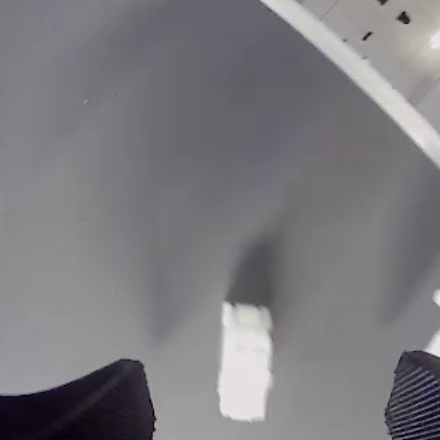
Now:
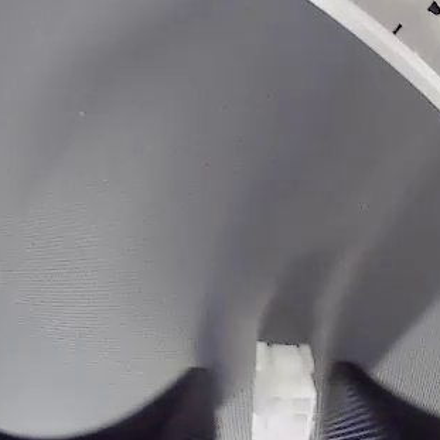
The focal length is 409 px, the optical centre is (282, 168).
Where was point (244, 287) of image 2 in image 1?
[212, 256]
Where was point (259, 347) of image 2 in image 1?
[225, 306]
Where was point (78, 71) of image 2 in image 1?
[80, 66]
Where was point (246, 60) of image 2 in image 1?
[223, 64]
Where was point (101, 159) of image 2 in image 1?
[97, 142]
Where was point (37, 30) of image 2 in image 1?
[43, 27]
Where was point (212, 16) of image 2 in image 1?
[197, 25]
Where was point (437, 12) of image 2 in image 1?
[406, 21]
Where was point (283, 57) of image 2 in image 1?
[254, 62]
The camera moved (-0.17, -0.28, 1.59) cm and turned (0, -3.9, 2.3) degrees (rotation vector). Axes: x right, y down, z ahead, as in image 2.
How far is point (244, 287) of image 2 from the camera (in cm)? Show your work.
Match in image 1: (212, 256)
Lens distortion: too large to triangulate
Depth: about 8.0 cm
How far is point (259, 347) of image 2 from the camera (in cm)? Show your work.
Match in image 1: (225, 306)
Lens distortion: too large to triangulate
Depth: about 7.9 cm
